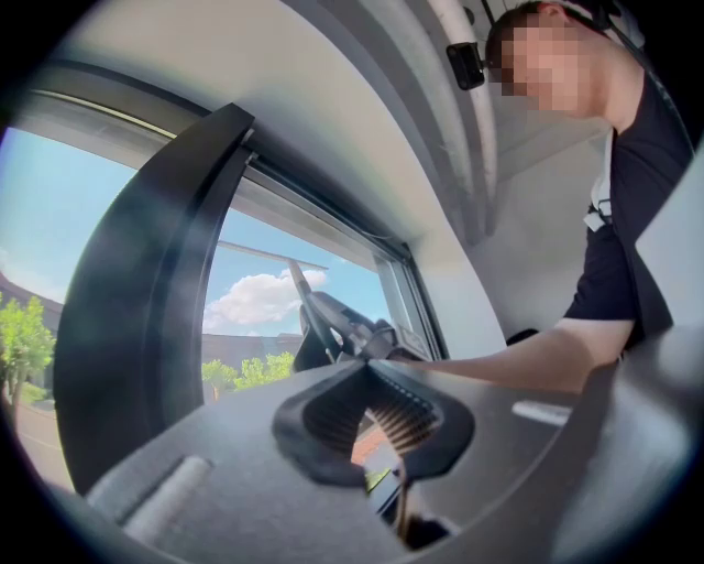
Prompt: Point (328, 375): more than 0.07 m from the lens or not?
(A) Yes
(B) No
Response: A

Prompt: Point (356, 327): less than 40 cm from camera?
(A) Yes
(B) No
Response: A

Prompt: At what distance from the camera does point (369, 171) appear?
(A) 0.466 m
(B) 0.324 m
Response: A

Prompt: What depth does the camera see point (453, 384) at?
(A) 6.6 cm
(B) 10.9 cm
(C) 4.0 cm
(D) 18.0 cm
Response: A

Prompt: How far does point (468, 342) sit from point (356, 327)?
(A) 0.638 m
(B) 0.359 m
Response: A

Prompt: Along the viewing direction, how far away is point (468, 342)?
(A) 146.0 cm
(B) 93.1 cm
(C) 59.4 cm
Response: C

